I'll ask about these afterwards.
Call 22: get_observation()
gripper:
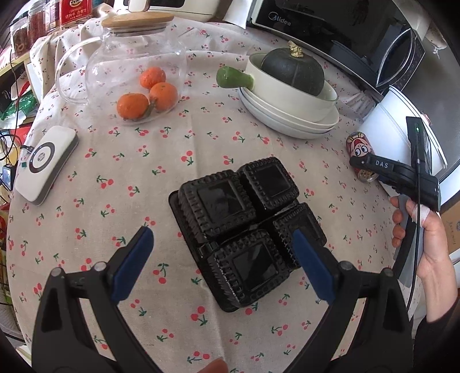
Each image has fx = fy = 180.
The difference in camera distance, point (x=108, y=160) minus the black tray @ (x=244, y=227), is 26 millimeters.
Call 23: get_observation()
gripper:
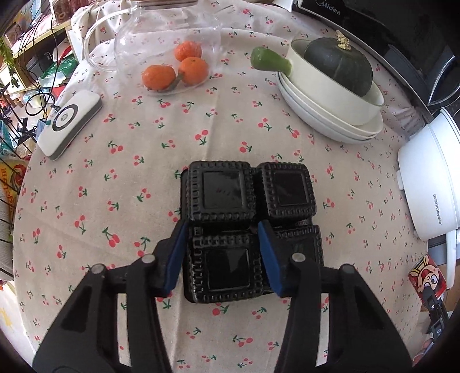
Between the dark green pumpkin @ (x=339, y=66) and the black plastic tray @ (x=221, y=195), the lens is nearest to the black plastic tray.
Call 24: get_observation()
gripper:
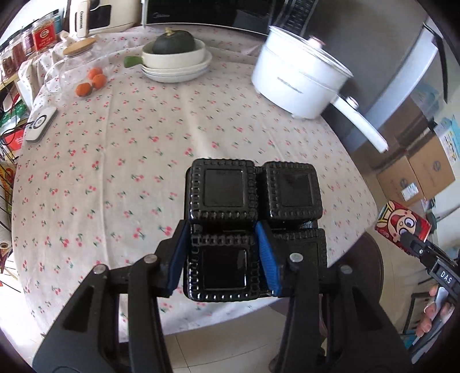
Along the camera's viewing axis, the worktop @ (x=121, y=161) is 236 millimeters out.
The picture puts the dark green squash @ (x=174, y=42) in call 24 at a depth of 284 millimeters.
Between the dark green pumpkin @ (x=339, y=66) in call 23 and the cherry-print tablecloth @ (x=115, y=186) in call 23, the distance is 263 millimeters.
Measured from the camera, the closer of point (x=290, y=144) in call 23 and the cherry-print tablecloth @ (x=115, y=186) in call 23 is the cherry-print tablecloth @ (x=115, y=186) in call 23.
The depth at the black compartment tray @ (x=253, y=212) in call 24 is 109 millimeters.
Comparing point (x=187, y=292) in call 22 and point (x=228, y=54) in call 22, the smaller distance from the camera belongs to point (x=187, y=292) in call 22.
